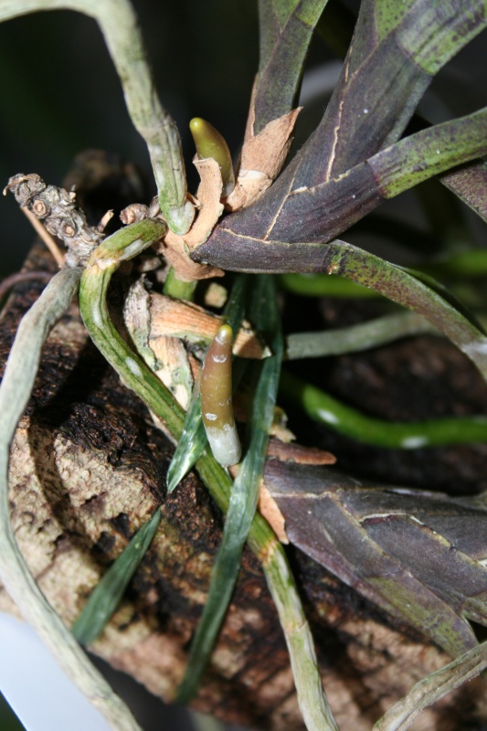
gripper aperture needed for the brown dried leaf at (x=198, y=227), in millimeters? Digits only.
7

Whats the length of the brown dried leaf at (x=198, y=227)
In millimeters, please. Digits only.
19

